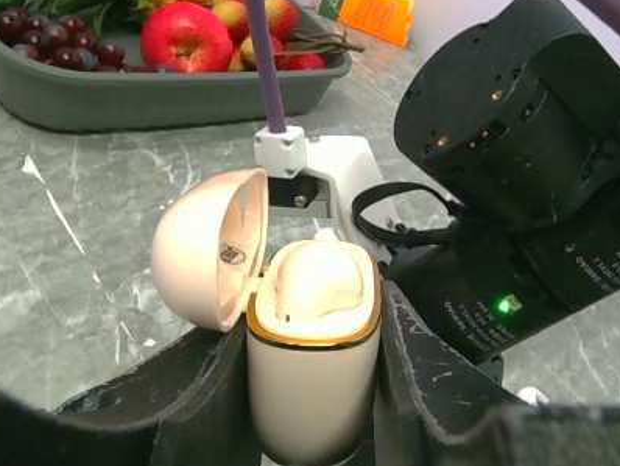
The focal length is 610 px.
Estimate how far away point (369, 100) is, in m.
0.723
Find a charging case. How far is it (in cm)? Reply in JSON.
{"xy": [309, 304], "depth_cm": 9.9}
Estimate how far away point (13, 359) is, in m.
0.311
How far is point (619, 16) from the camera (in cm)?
9.7
